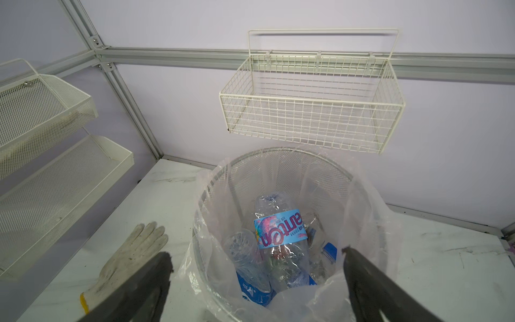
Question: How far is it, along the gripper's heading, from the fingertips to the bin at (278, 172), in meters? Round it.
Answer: 0.26 meters

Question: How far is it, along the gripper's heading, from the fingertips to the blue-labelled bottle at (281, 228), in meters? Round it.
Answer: 0.16 meters

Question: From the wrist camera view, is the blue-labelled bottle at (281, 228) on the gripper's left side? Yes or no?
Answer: no

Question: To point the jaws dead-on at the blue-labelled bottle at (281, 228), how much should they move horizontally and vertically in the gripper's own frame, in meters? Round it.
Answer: right 0.05 meters; down 0.15 meters

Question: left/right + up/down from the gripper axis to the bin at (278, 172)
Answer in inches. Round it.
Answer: right 2 inches; down 4 inches

